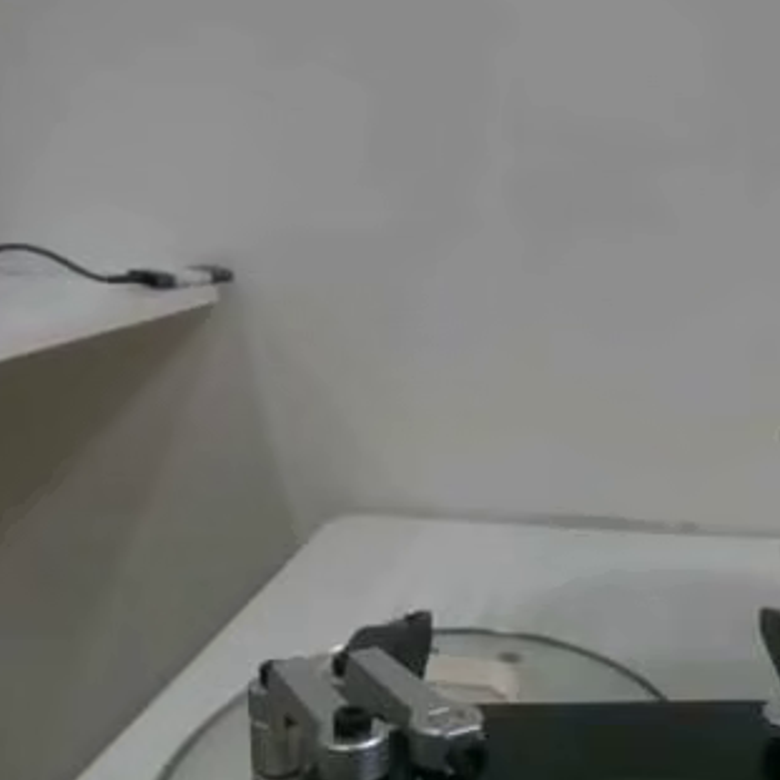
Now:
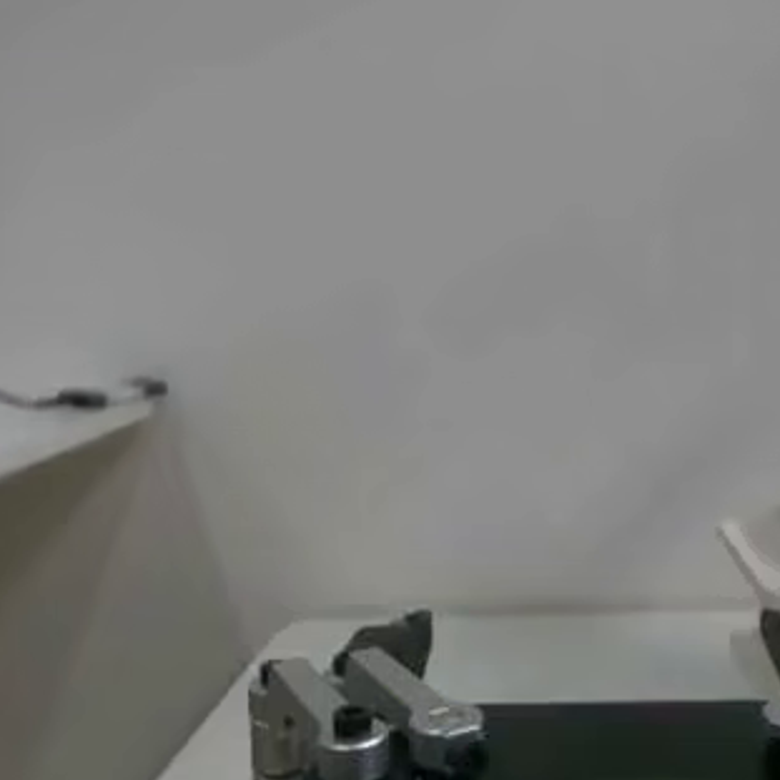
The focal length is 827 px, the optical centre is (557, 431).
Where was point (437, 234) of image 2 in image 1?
[511, 133]
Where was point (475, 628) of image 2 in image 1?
[520, 535]
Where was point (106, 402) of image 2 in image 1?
[174, 283]
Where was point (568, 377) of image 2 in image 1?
[632, 290]
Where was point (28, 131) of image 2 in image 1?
[109, 3]
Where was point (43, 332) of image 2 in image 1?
[116, 210]
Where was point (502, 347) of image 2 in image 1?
[568, 254]
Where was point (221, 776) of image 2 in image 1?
[268, 647]
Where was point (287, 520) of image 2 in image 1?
[342, 415]
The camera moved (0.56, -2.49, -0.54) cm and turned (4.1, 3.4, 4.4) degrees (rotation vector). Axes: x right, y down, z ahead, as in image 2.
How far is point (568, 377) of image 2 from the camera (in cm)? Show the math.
Same point in image 1: (632, 290)
Lens distortion: small
Corrected for the turn = (632, 290) rotated by (-4.1, -3.4, -4.4) degrees = (574, 347)
Shift in y = 347 − 377 = -30 px
Pixels from centre = 347 − 431 = -84 px
Depth = (focal length × move down − pixels from centre × move ahead) / shift = (827 × (-2.49) − (-84) × (-0.54)) / (-30) = (-2059.23 − 45.36) / (-30) = -2104.59 / (-30) = 70.2 cm
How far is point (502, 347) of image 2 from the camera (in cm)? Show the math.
Same point in image 1: (568, 254)
Lens distortion: small
Corrected for the turn = (568, 254) rotated by (-4.1, -3.4, -4.4) degrees = (508, 316)
Shift in y = 316 − 347 = -31 px
Pixels from centre = 316 − 431 = -115 px
Depth = (focal length × move down − pixels from centre × move ahead) / shift = (827 × (-2.49) − (-115) × (-0.54)) / (-31) = (-2059.23 − 62.1) / (-31) = -2121.33 / (-31) = 68.4 cm
